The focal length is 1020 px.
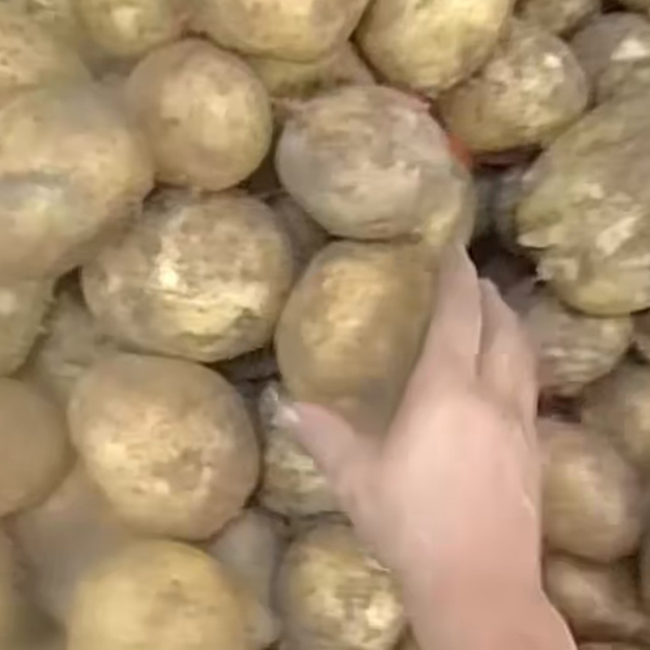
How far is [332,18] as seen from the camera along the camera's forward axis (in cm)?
43.0

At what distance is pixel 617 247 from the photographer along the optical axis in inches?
18.35

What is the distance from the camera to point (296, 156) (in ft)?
1.467

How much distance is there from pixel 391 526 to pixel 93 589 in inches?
6.26

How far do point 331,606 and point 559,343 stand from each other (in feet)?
0.568

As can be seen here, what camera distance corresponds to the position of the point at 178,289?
47.3cm

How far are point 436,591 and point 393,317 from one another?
0.449ft

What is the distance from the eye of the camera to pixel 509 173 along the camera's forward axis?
0.558 m

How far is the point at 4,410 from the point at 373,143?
0.683 feet

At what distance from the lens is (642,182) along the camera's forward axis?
458mm

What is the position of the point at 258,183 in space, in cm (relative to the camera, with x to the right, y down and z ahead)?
(-3.4, -6.9, 50.8)

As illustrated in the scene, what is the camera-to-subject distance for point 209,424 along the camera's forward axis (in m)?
0.461

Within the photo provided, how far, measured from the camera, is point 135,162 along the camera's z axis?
423 mm

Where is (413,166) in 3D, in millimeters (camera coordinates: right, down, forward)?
(36, -66, 438)

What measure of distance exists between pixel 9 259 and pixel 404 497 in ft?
0.618

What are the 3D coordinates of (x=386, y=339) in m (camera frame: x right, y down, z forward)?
(0.026, 0.007, 0.447)

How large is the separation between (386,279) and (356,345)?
3.2cm

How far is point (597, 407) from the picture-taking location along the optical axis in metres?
0.553
